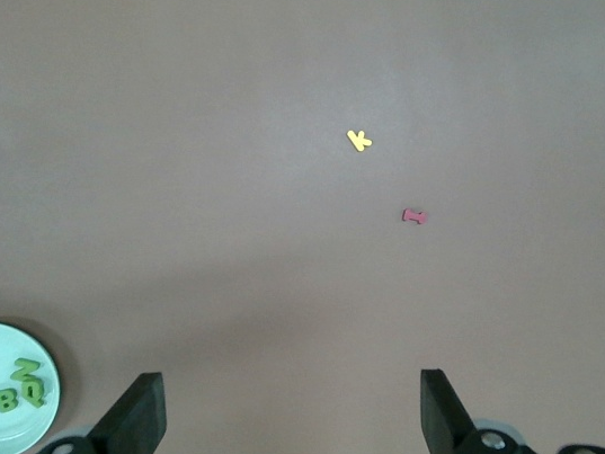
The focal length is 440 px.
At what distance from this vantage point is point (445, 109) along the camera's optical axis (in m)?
0.62

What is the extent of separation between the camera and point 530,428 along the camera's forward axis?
67.2 cm

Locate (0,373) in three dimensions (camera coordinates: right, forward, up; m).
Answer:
(-0.428, 0.637, -0.208)

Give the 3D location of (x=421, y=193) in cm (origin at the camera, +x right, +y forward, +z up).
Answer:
(17.5, 63.2, 5.0)

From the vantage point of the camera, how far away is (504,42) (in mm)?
614

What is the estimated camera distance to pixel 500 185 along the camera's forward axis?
0.63 meters

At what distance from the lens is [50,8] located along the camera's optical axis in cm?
59.8

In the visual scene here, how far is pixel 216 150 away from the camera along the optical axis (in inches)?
24.44

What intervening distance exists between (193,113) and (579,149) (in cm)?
57.2

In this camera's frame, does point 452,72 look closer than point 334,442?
Yes

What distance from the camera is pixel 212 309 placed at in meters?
0.64

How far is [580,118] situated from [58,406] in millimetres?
864

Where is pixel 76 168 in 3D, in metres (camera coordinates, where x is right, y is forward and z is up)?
(-0.316, 0.619, 0.082)

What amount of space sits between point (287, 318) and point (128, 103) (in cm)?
37.9

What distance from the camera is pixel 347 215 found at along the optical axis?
633mm

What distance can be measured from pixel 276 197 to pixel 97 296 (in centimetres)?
29.3

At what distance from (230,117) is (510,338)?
0.54 m

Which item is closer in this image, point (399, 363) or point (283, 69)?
point (283, 69)

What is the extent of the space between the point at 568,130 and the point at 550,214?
12.9 cm

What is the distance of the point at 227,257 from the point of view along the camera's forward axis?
635 millimetres
